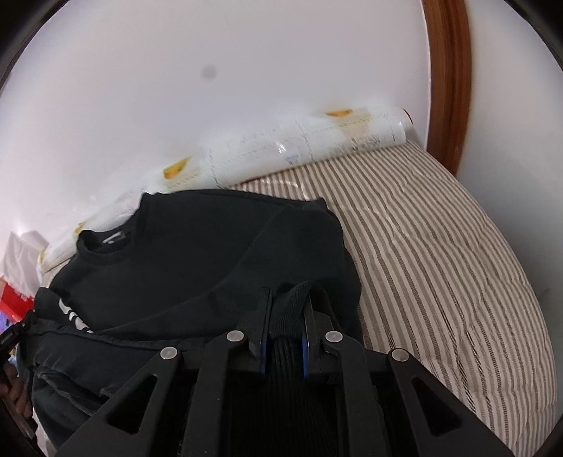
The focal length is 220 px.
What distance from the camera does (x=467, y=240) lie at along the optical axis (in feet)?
0.541

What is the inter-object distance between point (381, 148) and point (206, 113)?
0.858 ft

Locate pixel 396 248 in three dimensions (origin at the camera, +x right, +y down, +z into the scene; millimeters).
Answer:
(101, 9, 182)

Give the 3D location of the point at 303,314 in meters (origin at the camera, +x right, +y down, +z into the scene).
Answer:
(0.007, 0.034, 0.090)

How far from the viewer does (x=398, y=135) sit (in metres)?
0.258

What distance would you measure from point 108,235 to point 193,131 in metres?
0.212

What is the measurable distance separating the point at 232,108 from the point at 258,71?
6.7cm

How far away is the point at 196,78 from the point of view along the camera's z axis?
8.55 inches

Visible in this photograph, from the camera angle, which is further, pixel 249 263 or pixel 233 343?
pixel 249 263

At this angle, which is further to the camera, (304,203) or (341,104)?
(341,104)

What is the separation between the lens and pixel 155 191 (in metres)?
0.277

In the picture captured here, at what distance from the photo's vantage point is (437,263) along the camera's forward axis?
6.36 inches

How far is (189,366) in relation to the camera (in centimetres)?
6.1

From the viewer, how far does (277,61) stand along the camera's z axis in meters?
0.221

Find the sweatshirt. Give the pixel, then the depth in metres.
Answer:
(197, 253), 0.209 metres

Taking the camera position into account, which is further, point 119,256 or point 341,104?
point 341,104

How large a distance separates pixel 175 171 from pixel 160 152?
5.2 cm

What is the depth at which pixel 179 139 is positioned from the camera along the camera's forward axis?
0.912 ft
